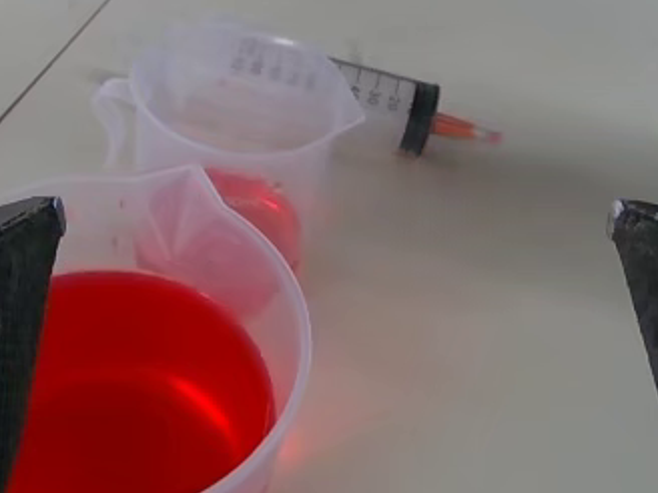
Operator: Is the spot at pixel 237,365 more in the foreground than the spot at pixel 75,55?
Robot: yes
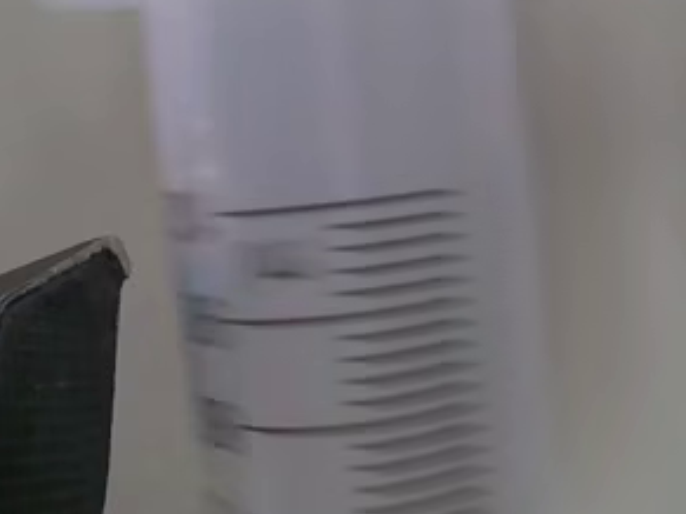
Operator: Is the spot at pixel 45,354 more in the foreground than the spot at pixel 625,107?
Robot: yes
